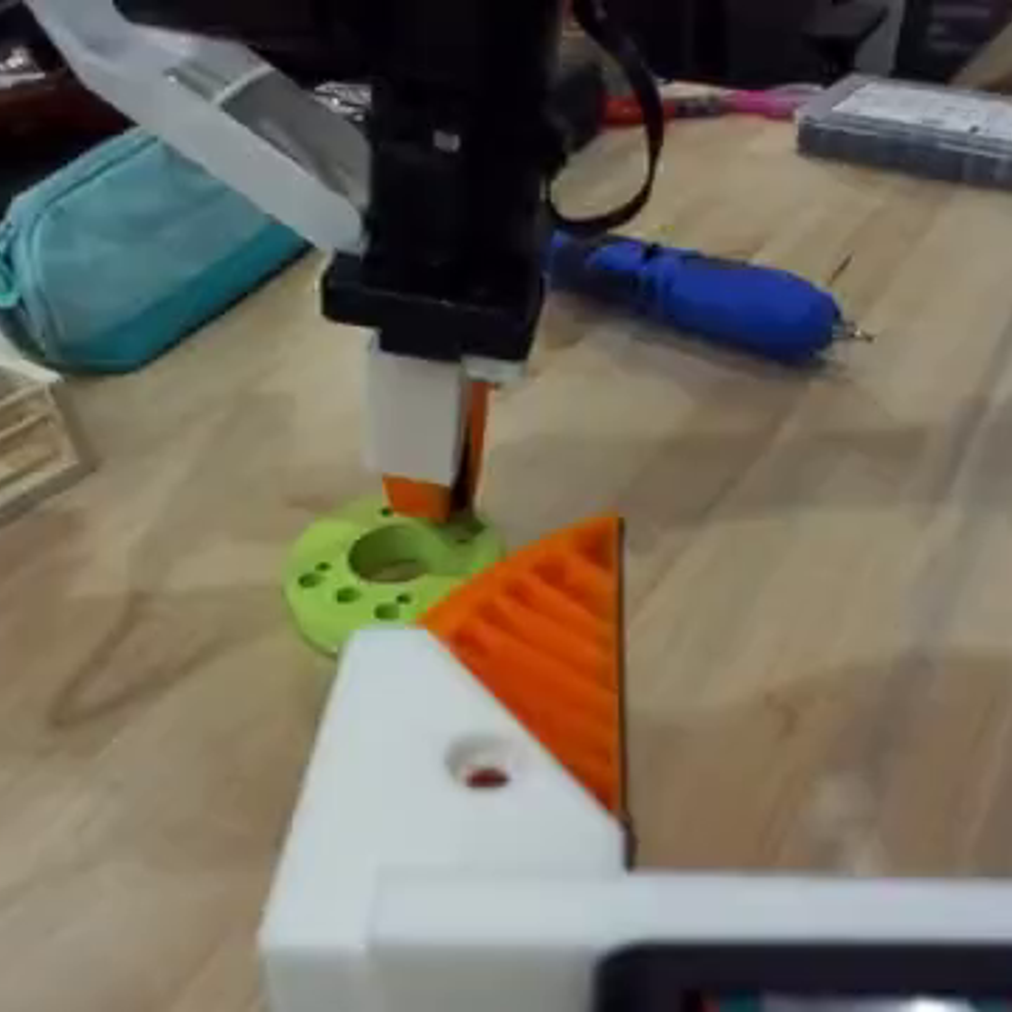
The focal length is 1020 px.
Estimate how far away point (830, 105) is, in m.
0.84
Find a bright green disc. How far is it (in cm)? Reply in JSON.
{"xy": [378, 563], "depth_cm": 43.3}
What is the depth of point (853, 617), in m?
0.41
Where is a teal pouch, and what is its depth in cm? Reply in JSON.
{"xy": [127, 251], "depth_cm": 56.7}
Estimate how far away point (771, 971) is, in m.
0.09
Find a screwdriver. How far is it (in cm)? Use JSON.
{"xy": [751, 307], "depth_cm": 55.6}
